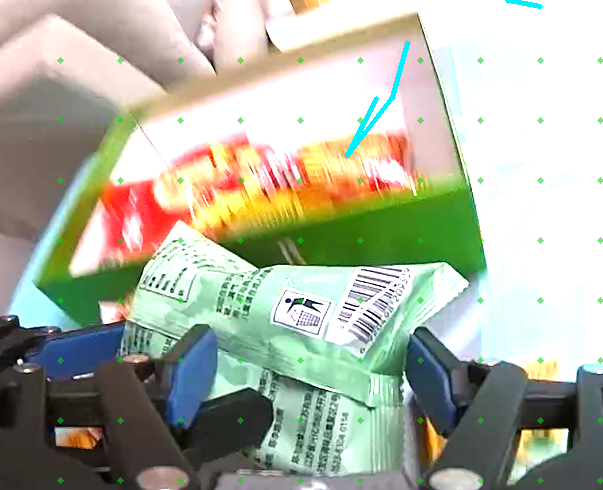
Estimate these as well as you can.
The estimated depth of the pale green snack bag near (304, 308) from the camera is 14.1 centimetres.
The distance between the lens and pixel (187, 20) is 73.9 centimetres.
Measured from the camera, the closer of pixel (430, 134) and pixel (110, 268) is pixel (110, 268).
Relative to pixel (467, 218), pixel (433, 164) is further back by 9.9 centimetres.
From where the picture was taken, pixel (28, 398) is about 7.5 centimetres away.
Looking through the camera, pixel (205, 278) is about 16.0 centimetres away.
